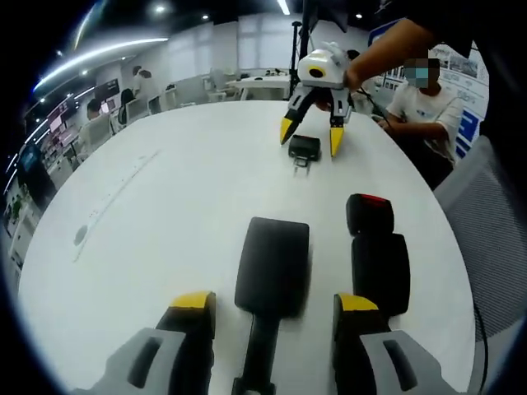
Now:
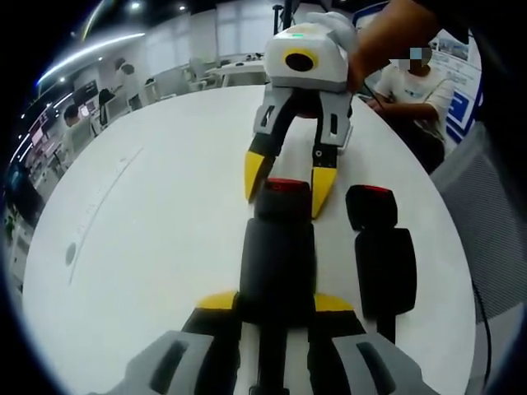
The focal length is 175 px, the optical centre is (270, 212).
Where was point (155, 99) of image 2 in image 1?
[174, 105]
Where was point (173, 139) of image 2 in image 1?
[190, 144]
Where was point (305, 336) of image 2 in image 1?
[294, 330]
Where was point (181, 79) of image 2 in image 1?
[201, 88]
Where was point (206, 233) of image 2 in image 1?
[212, 227]
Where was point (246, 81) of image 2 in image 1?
[264, 96]
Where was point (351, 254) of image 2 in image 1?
[346, 258]
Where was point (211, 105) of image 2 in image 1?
[228, 116]
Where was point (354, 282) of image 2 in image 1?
[348, 284]
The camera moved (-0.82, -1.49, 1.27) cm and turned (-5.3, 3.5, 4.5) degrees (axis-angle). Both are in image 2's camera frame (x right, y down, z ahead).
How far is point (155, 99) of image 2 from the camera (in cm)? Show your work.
Same point in image 1: (174, 105)
Lens distortion: too large to triangulate
Depth by eye ≈ 238.7 cm
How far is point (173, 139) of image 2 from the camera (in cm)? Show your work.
Same point in image 1: (190, 144)
Lens distortion: too large to triangulate
Depth by eye ≈ 27.5 cm
